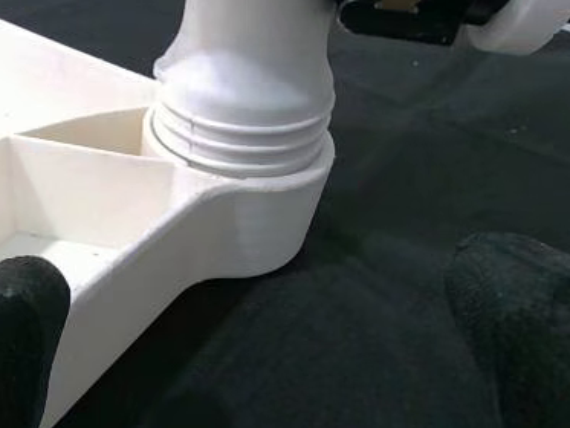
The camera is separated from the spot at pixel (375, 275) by 0.206 m.
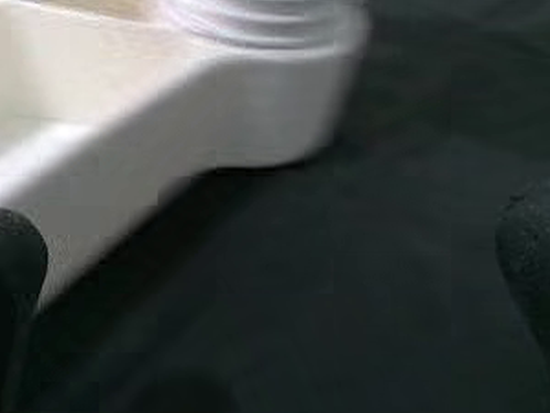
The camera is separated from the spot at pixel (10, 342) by 0.086 m.
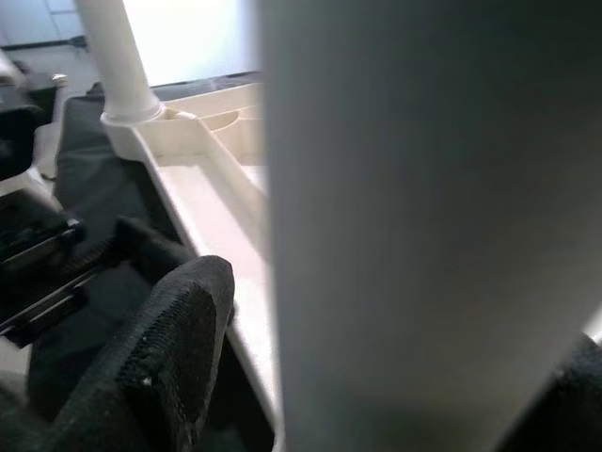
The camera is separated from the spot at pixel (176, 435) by 0.061 m.
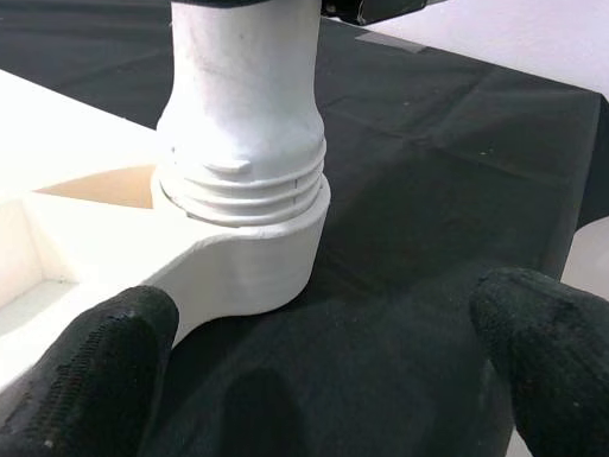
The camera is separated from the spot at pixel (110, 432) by 0.067 m.
